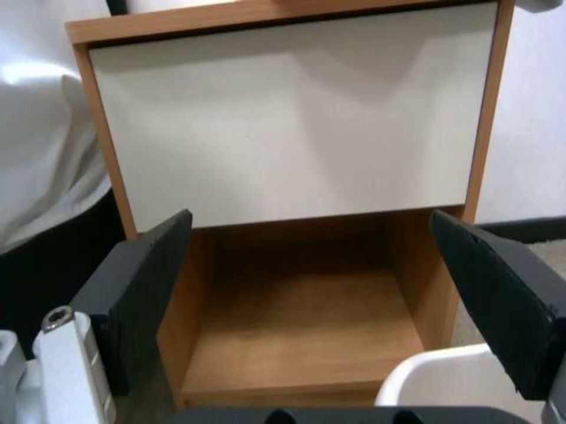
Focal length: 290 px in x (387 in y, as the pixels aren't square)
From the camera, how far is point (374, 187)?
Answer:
0.291 metres
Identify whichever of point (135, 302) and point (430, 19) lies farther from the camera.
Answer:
point (430, 19)
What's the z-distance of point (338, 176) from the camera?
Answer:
0.287 metres
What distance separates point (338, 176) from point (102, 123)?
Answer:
0.227 metres
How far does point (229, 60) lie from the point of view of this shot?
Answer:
0.247 metres
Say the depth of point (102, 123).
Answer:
0.270 metres
